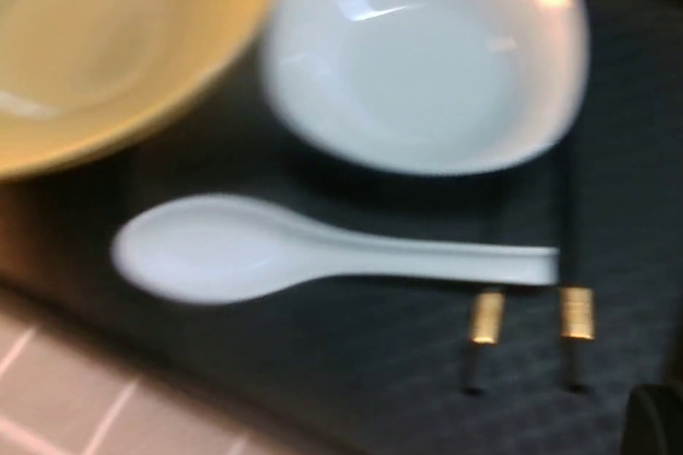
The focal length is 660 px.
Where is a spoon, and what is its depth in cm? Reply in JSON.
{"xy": [282, 253], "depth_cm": 26.8}
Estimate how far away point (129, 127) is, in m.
0.205
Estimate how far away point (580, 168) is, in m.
0.283
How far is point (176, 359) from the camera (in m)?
0.256
